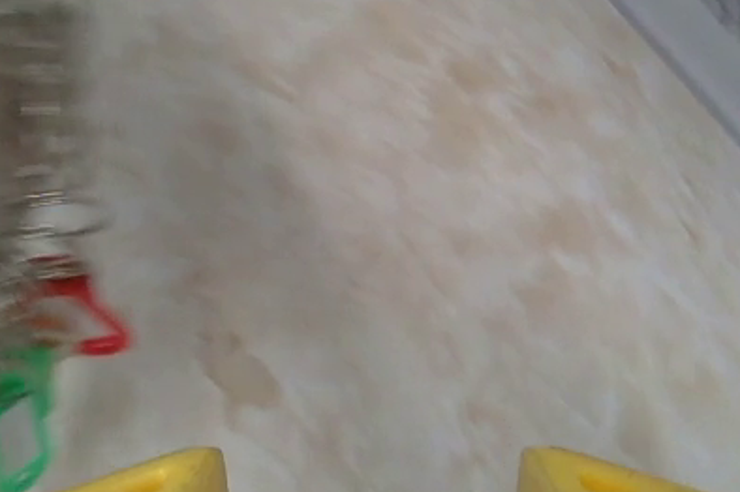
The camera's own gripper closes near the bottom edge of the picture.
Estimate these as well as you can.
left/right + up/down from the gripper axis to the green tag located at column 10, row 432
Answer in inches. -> You'd move 5.3 inches to the left and 4.9 inches down.
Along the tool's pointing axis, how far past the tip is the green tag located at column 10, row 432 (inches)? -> Close to 5.6 inches.
